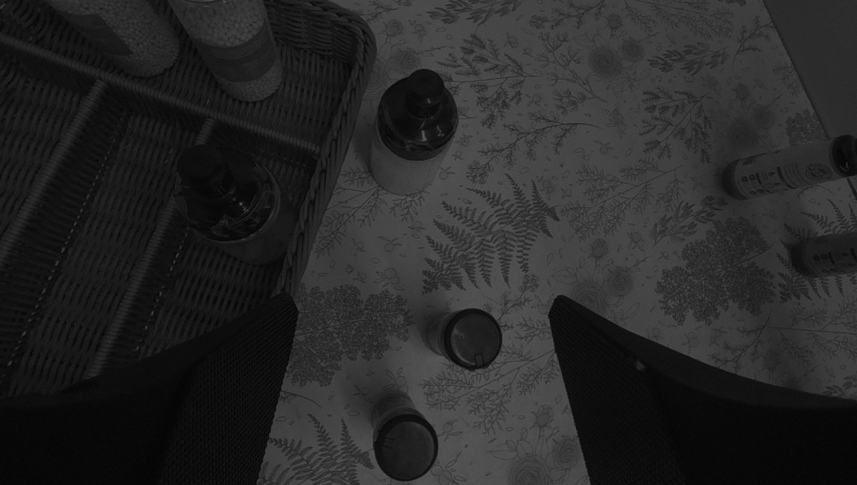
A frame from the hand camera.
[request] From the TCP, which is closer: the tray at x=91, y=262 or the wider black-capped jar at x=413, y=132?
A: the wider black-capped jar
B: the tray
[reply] A
